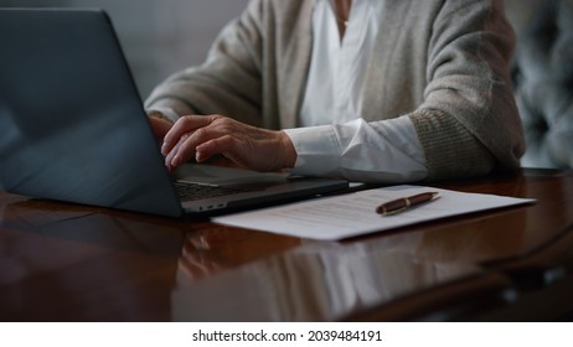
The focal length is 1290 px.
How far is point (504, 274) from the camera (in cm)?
113.6
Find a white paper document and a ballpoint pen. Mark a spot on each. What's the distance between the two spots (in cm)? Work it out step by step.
White paper document: at (361, 212), depth ≈ 135.0 cm
Ballpoint pen: at (404, 203), depth ≈ 134.9 cm
Offset across the image ≈ 4.6 cm
Depth offset = 135.0 − 134.9 = 0.1 cm
Distance = √(offset across the image² + depth offset²) = √(4.6² + 0.1²) = 4.6 cm
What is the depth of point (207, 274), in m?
1.16
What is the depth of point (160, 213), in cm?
138.7
